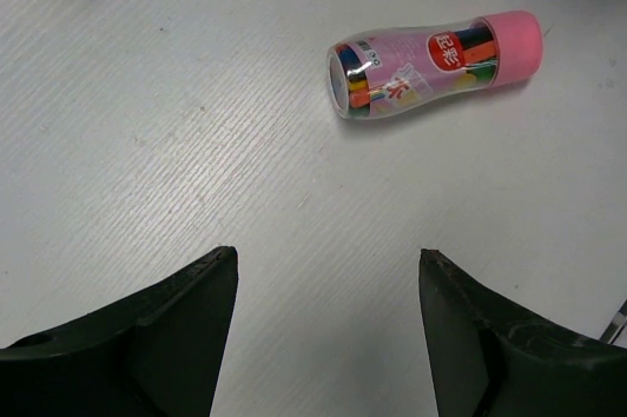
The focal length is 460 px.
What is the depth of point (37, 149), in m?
0.265
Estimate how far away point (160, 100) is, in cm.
27.6
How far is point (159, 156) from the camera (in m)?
0.274
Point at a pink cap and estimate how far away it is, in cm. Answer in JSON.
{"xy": [517, 32], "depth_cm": 26.7}
